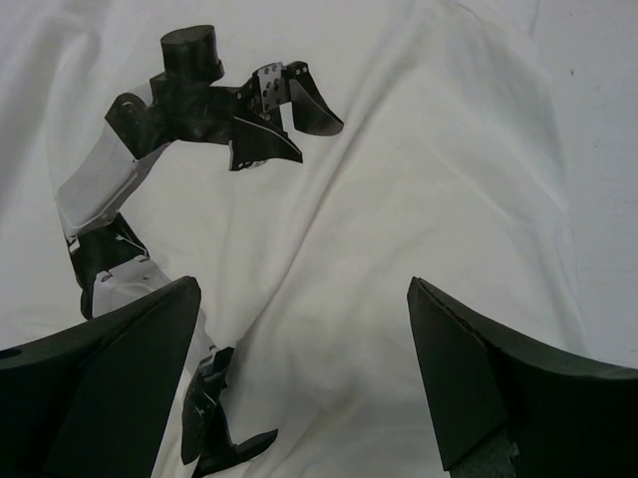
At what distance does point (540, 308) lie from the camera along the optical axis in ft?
0.702

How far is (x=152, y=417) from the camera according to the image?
109 millimetres

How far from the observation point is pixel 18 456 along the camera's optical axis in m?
0.065

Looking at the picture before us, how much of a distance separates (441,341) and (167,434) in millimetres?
200

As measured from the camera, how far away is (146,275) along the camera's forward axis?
0.243 m

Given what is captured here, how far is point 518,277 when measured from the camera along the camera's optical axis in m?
0.216

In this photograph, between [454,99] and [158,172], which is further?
[158,172]

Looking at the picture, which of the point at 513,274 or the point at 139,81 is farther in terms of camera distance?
the point at 139,81

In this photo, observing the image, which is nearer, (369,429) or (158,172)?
(369,429)

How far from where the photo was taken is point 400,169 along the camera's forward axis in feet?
0.743

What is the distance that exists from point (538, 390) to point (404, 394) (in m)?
0.172

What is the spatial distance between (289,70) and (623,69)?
7.39 inches

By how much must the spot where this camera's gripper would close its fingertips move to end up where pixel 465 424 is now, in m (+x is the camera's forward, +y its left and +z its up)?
(-0.055, -0.042, -0.027)

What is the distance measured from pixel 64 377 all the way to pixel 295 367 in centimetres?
17.0

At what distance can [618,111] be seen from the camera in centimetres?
21.3

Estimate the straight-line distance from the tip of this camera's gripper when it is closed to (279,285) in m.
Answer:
0.086

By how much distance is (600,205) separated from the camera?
0.697ft

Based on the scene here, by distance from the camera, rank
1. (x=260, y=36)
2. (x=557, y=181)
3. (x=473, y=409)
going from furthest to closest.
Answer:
(x=260, y=36)
(x=557, y=181)
(x=473, y=409)

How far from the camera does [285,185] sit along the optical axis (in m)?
0.235

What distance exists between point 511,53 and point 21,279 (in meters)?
0.336

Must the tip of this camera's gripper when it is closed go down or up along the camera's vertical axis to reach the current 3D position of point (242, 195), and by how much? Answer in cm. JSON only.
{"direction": "up", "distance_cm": 4.7}

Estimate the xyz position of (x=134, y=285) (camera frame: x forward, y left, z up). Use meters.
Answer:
(0.241, 0.115, -0.025)

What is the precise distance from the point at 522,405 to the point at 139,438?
0.092 m

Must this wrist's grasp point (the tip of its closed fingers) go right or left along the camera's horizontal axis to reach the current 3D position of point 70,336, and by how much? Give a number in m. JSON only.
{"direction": "left", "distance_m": 0.050}

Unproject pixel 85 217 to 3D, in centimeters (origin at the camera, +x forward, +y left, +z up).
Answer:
(23.9, 14.5, 1.7)

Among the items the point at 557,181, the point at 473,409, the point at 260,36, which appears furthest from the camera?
the point at 260,36

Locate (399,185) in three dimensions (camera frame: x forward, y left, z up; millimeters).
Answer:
(226, -46, 34)
